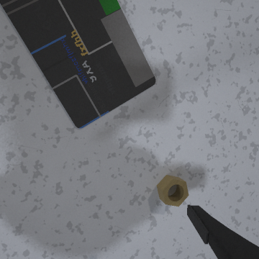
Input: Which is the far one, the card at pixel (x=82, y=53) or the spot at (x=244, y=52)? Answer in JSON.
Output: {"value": "spot at (x=244, y=52)"}
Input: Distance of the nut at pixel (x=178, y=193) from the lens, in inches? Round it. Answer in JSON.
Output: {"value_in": 6}
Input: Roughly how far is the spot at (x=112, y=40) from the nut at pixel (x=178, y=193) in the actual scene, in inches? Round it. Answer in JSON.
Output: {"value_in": 4}
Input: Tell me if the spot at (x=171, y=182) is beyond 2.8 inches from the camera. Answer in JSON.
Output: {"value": true}
